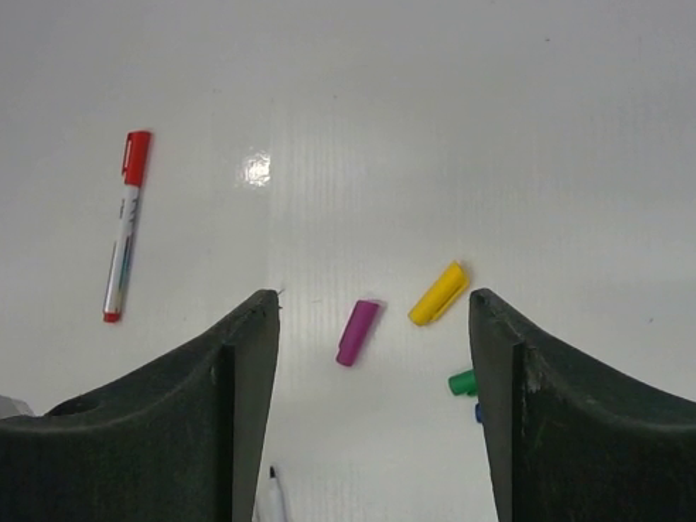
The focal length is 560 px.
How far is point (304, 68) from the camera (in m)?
0.369
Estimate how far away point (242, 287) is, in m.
0.368
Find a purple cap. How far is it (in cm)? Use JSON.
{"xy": [361, 333], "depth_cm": 32.8}
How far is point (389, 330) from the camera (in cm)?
32.9
